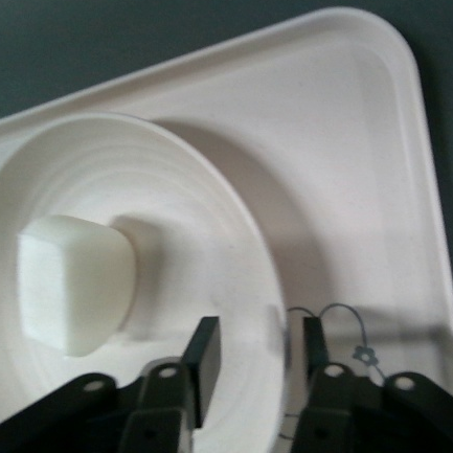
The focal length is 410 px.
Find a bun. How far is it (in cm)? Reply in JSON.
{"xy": [75, 284], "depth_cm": 16.6}
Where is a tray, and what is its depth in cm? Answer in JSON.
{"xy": [359, 159], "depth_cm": 16.3}
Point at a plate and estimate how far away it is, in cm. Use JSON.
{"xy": [149, 151], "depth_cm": 19.1}
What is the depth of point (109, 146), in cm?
19.7
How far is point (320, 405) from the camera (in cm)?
10.2
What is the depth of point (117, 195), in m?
0.207
